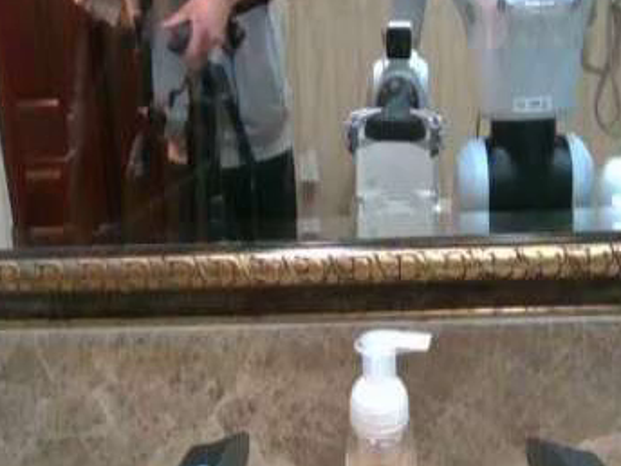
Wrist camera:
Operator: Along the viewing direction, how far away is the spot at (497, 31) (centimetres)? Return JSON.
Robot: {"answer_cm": 97.4}
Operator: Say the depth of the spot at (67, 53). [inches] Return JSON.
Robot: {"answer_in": 68.9}
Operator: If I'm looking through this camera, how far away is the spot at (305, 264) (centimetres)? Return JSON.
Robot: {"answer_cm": 48.1}
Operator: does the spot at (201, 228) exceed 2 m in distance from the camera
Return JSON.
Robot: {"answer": false}
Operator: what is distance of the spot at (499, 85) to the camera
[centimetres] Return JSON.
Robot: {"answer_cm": 99.3}
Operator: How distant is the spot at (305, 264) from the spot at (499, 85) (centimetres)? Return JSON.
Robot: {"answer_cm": 64.7}
